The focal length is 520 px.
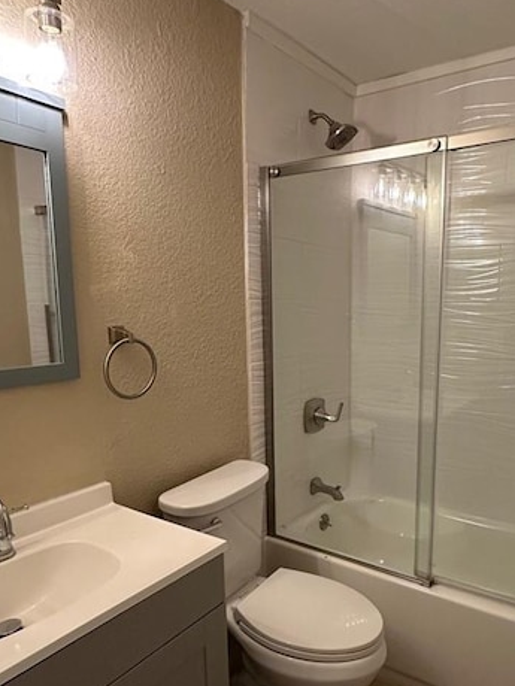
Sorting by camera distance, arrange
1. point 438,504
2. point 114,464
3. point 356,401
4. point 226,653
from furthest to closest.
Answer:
1. point 356,401
2. point 438,504
3. point 114,464
4. point 226,653

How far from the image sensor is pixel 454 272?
2.00 metres

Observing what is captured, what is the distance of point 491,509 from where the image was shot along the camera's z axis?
2106mm

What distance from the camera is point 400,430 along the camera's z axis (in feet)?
7.27

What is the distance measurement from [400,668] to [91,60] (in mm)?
2151

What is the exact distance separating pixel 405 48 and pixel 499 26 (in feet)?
1.17

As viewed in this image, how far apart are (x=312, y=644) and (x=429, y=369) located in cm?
110

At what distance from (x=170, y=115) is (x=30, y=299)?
73 cm

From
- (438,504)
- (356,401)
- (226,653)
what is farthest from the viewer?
(356,401)

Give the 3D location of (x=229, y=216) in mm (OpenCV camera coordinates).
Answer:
(-85, -434, 1899)

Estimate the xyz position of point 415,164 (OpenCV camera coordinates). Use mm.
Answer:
(599, -654, 1931)

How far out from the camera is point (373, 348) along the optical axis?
231 centimetres

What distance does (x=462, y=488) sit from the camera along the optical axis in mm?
2108

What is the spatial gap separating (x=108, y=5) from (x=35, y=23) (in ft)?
0.89

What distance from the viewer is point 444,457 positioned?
2.07 m

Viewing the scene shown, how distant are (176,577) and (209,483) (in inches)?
21.6

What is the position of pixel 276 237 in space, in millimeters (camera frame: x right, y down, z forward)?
(90, -398, 2062)

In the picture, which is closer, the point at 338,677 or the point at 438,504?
the point at 338,677

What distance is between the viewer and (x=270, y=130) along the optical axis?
2.06 meters

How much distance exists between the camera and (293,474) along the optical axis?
2.17 metres

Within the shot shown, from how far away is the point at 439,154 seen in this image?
184 centimetres

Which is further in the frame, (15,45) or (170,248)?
(170,248)

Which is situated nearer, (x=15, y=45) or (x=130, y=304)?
(x=15, y=45)
